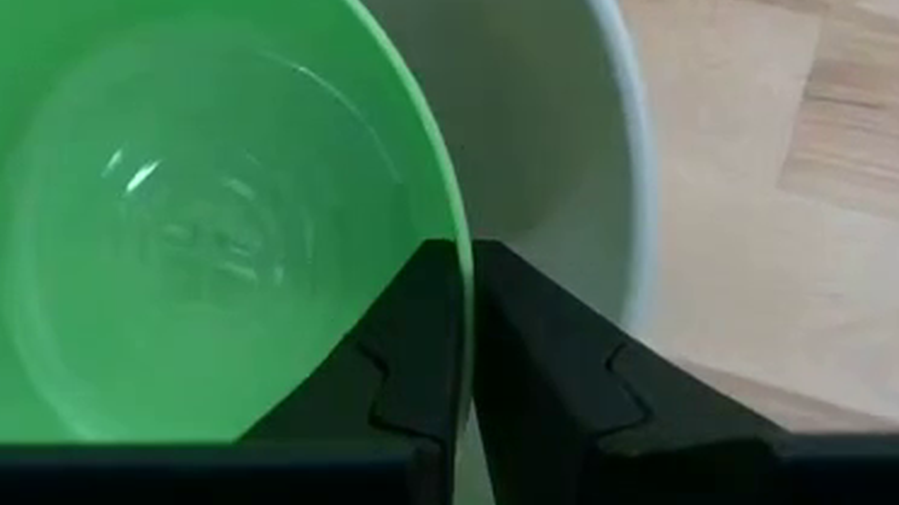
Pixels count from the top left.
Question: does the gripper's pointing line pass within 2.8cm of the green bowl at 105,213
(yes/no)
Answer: No

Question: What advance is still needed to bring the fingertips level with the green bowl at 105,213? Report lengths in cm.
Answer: Approx. 3.4cm.

